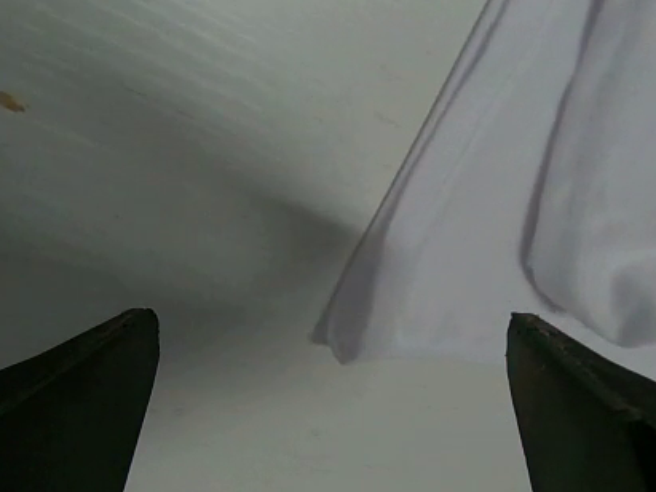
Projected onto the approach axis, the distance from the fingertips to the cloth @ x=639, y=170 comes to 8.5 cm.
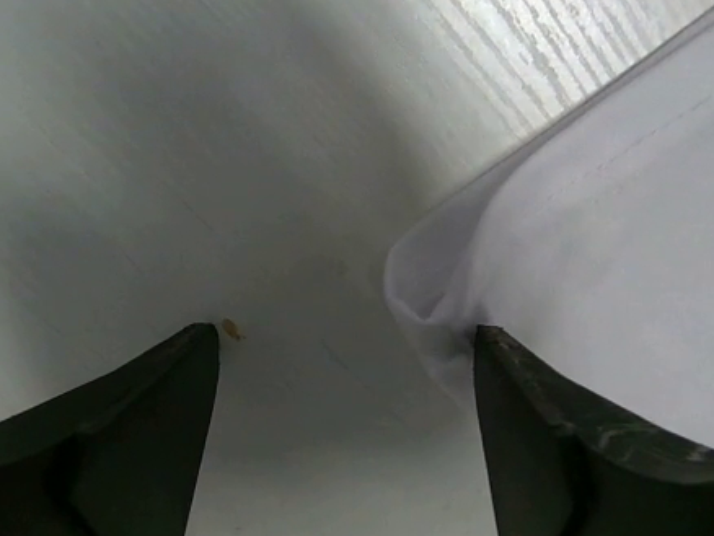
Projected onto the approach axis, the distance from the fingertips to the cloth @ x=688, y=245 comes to 1.4 cm.
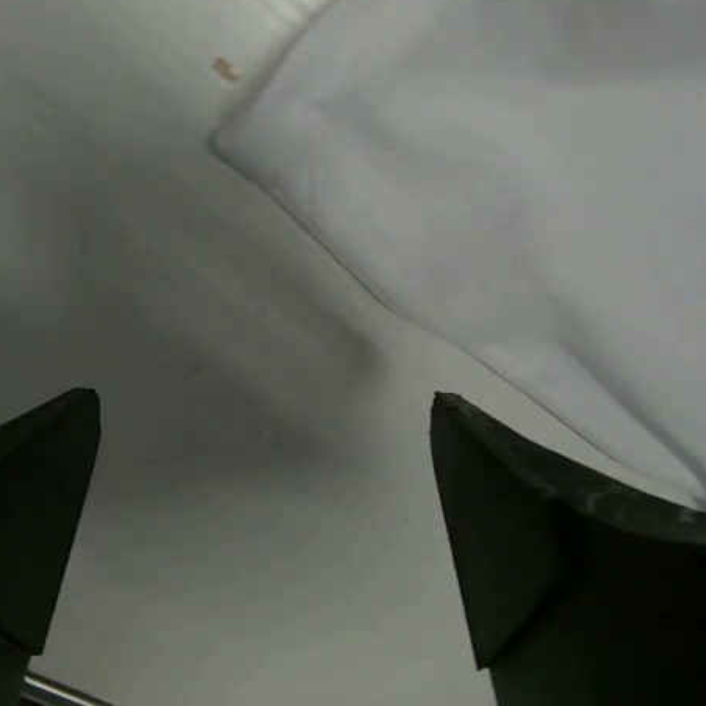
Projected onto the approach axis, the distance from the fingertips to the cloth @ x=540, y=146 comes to 5.4 cm.
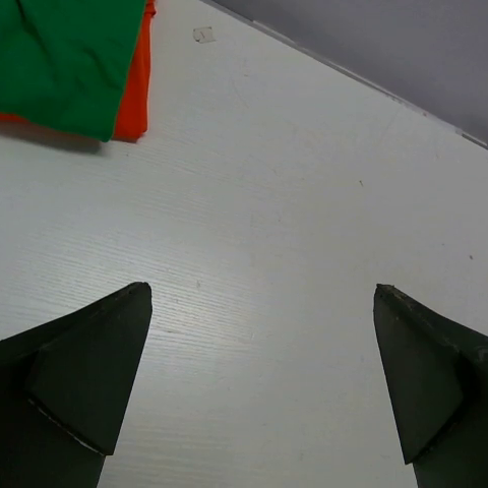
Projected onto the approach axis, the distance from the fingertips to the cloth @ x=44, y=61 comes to 23.9 cm.
